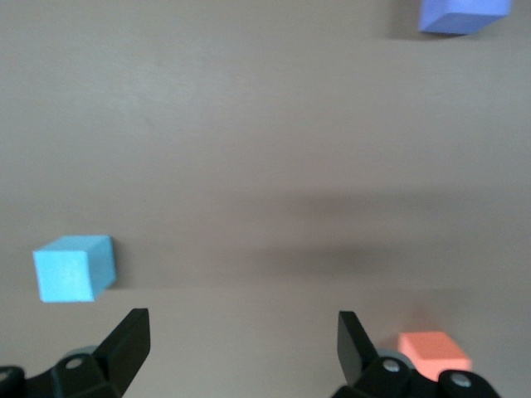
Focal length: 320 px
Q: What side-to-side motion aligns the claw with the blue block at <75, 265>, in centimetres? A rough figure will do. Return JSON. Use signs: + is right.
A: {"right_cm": -20}
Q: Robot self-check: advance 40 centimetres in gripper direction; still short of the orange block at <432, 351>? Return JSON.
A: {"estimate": false}
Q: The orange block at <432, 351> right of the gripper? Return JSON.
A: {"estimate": true}
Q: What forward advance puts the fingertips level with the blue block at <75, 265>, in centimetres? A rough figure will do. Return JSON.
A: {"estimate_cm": 19}
